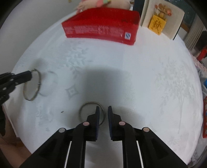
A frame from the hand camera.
Roughly how far is point (107, 132) from point (157, 84) in the actual scene?
0.134m

Roughly how far is point (162, 77) from point (51, 58) in the actual scene?
0.303m

Roughly how far is point (151, 29) from point (90, 90) in the actual scene?
0.392m

Is point (157, 84) at a shallower depth than point (51, 58)?
yes

Say which is nearer to the lens: point (162, 77) or point (151, 29).
point (162, 77)

How far does the camera sit from point (107, 132)?
0.111m

Is point (124, 25) less than 0.34m away from where the picture was taken?
yes

